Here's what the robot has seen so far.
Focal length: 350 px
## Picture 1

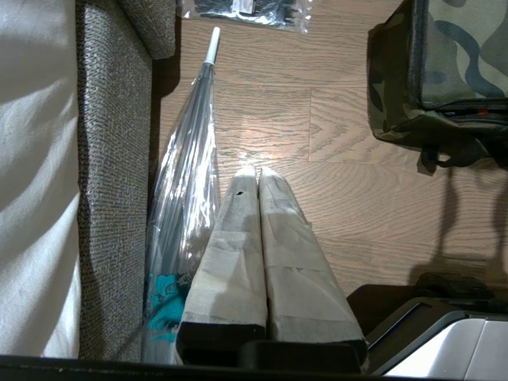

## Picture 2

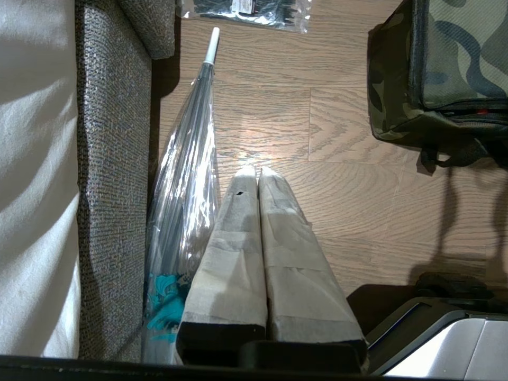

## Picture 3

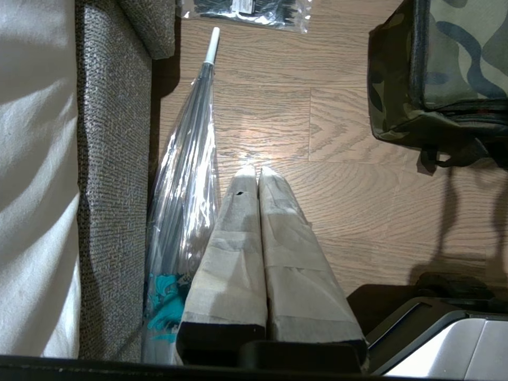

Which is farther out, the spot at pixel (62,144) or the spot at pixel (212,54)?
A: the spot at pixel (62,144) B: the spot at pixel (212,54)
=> B: the spot at pixel (212,54)
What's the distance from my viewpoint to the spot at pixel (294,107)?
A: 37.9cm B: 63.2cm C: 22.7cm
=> B: 63.2cm
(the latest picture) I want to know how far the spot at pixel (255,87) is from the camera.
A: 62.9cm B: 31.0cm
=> A: 62.9cm
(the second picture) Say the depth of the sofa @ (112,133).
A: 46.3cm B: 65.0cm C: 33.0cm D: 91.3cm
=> C: 33.0cm
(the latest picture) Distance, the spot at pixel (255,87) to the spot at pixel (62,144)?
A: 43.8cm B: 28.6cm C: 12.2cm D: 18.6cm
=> A: 43.8cm
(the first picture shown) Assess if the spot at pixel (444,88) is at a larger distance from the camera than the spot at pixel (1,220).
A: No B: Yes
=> B: Yes
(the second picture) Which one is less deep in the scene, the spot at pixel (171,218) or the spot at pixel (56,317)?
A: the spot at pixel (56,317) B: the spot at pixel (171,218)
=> A: the spot at pixel (56,317)
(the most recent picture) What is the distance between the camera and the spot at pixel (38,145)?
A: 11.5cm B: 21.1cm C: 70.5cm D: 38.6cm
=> B: 21.1cm
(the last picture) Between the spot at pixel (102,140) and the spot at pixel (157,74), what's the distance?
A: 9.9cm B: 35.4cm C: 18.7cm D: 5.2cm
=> B: 35.4cm
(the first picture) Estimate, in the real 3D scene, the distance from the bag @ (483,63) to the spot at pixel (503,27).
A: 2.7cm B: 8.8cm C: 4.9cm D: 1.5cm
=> C: 4.9cm
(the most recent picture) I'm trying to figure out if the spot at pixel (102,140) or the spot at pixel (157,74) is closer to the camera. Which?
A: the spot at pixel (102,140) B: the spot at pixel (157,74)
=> A: the spot at pixel (102,140)
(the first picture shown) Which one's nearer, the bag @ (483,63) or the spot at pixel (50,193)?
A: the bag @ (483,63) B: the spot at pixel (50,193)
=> B: the spot at pixel (50,193)
